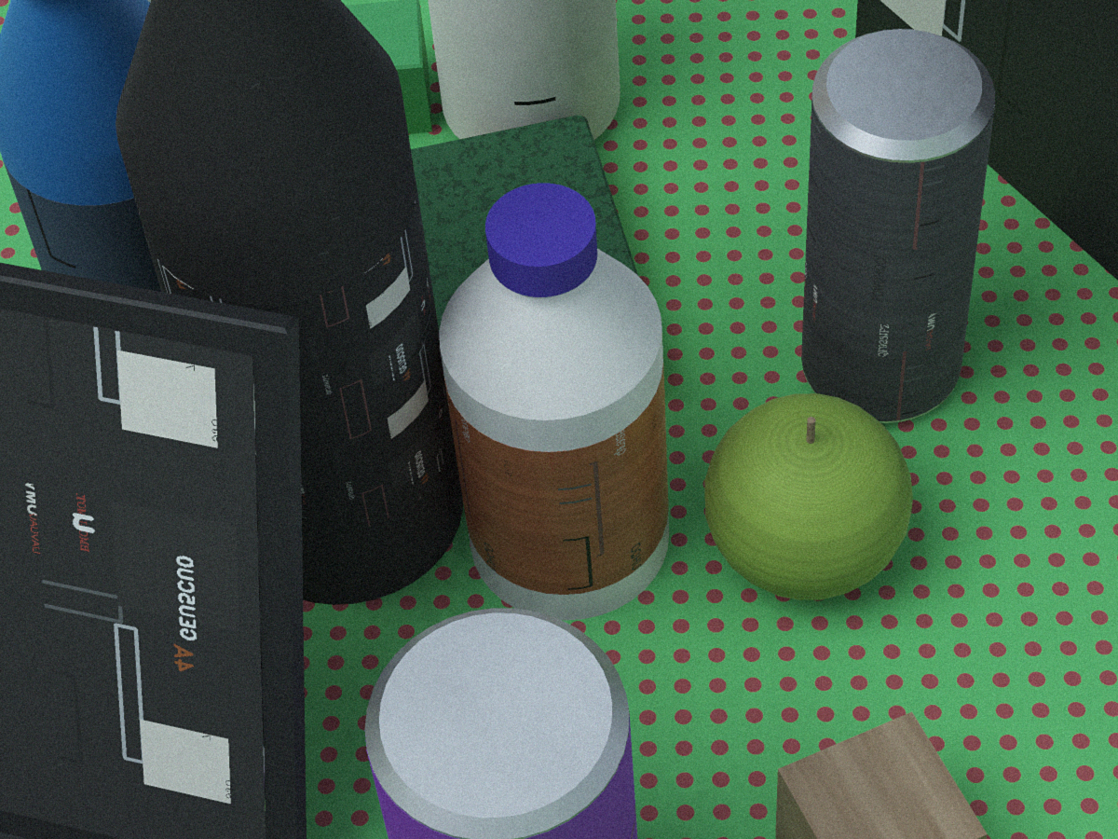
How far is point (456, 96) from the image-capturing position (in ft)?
2.80

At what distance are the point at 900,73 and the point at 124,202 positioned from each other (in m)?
0.23

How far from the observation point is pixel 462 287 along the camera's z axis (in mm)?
691

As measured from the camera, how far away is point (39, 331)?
60.7 cm

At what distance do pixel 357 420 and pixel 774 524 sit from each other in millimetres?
128

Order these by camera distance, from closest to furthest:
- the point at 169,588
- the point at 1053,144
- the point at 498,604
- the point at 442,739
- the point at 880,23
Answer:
the point at 442,739
the point at 169,588
the point at 498,604
the point at 1053,144
the point at 880,23

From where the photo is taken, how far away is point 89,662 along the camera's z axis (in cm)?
66.2

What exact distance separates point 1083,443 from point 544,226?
22.7cm

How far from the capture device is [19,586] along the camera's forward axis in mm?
655

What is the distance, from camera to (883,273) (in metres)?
0.73

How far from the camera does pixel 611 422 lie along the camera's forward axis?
680 mm

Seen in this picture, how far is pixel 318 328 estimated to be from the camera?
2.145ft

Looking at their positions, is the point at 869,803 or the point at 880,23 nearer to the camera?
the point at 869,803

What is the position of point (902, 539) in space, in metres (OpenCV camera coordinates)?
(0.105, 0.036, 0.734)

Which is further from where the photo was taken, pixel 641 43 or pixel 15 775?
pixel 641 43

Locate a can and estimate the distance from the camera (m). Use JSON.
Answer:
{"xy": [893, 219], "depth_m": 0.708}

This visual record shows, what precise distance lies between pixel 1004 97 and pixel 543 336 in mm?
243

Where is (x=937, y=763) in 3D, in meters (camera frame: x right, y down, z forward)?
(0.105, 0.096, 0.671)
